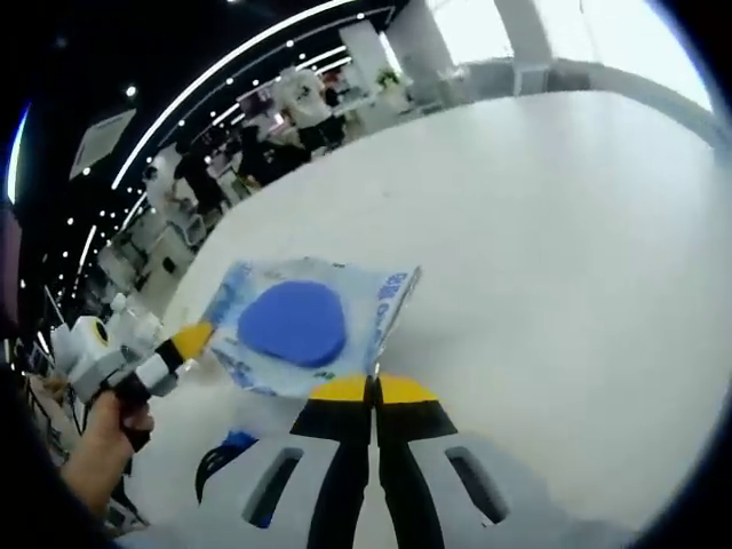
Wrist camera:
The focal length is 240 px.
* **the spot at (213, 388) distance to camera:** 25.3 centimeters
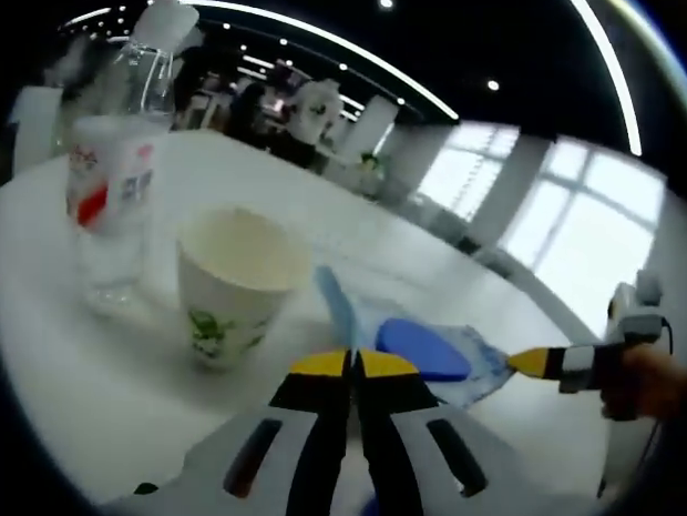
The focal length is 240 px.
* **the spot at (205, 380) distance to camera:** 10.4 centimeters
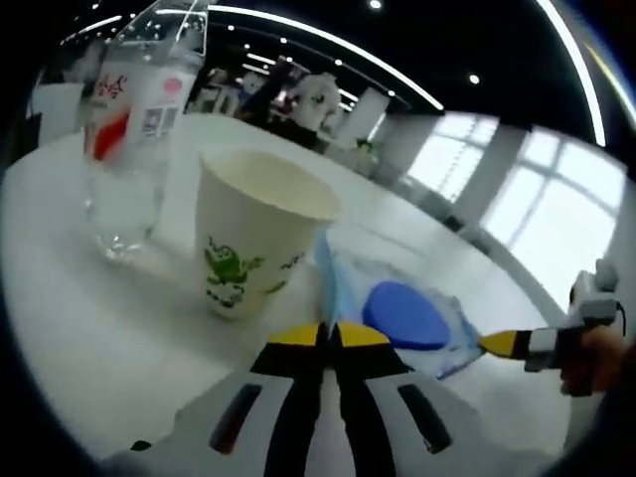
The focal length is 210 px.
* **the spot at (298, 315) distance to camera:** 13.0 centimeters
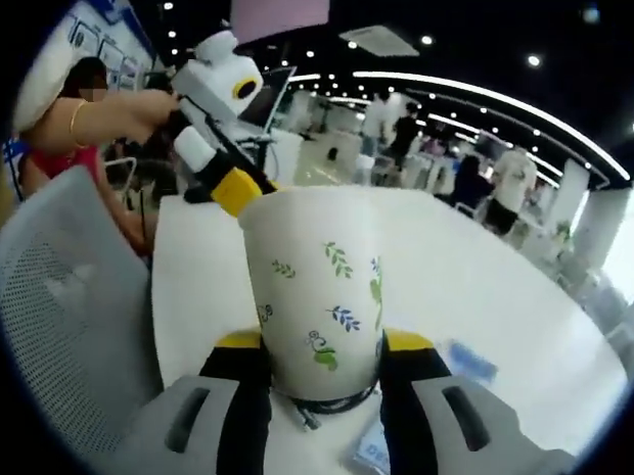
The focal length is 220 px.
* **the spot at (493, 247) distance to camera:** 62.7 centimeters
